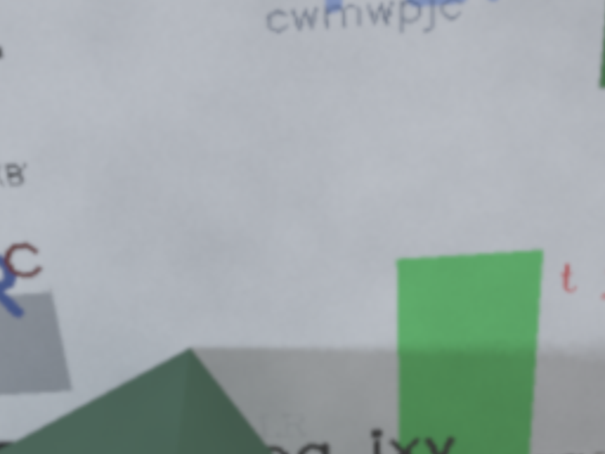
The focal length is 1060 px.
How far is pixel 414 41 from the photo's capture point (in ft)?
0.601

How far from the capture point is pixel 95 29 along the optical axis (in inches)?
7.12

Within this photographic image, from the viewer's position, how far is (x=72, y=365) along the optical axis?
210 millimetres

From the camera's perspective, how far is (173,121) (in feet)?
0.618

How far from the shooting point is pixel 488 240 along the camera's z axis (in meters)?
0.200

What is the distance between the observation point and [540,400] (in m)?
0.216

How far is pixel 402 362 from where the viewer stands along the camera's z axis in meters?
0.211

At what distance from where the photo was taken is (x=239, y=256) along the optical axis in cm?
20.0

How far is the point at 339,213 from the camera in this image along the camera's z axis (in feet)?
0.646
